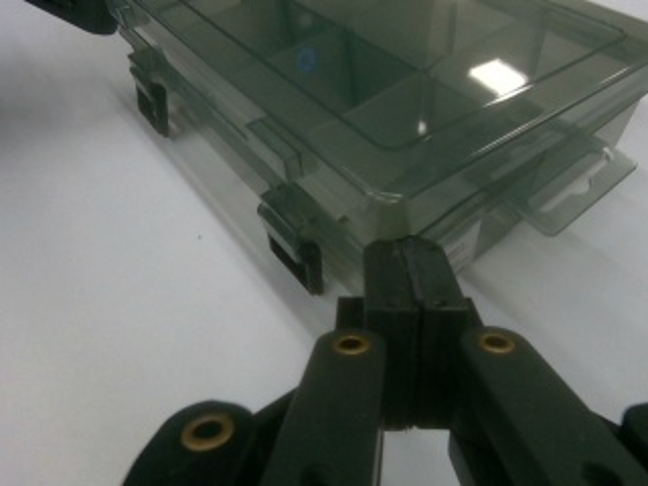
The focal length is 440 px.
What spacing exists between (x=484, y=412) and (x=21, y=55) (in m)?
0.331

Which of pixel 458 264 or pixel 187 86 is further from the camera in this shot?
pixel 187 86

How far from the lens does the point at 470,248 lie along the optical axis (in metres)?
0.131

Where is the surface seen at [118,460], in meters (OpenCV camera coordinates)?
(-0.059, 0.063, 0.132)

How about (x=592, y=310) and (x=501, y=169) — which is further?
(x=592, y=310)

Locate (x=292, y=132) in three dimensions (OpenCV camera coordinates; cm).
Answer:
(-0.8, -2.8, 11.1)

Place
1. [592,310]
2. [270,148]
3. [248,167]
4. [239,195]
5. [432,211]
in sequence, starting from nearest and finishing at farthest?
[432,211], [270,148], [592,310], [248,167], [239,195]

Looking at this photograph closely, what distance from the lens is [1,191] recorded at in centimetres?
20.8

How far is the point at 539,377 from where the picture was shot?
60 millimetres

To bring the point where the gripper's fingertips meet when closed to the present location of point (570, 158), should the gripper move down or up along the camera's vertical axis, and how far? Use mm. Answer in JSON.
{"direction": "up", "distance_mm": 33}

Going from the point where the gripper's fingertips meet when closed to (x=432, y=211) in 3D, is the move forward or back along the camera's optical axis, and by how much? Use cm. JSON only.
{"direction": "back", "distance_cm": 1.8}

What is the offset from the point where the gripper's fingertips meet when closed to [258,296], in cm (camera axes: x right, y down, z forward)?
(-4.1, 1.2, 4.6)

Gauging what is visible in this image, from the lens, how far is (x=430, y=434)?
11.2 cm

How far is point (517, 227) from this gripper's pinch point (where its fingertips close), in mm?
74

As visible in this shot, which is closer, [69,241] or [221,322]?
[221,322]

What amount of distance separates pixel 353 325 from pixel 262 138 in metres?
0.062

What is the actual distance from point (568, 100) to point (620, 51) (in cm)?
3.5

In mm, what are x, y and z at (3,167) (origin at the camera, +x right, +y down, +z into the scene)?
(-150, -36, 218)

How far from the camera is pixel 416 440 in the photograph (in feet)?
0.373

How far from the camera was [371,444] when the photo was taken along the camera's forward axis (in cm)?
5.1

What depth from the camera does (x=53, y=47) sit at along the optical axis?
0.929 feet

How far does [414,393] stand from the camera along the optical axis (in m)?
0.078

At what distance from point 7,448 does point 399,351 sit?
0.131 meters

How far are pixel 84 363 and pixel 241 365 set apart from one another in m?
0.054

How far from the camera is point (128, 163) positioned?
0.210 m

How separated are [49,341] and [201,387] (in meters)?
0.060

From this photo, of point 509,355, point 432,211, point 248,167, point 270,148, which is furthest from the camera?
point 248,167
